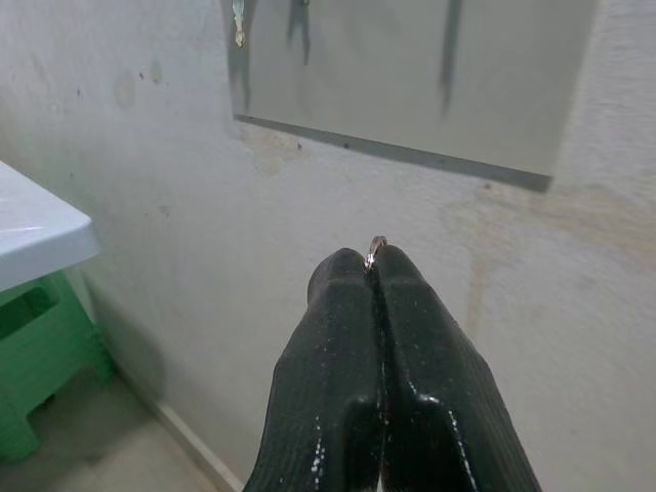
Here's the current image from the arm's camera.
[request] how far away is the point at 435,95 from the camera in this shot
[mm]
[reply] 265mm.
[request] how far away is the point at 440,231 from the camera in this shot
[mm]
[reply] 303mm.
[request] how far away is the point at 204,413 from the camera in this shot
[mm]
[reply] 838mm.
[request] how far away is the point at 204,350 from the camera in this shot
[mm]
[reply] 724mm.
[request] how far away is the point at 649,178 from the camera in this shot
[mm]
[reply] 208mm.
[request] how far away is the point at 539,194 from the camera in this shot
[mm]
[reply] 246mm.
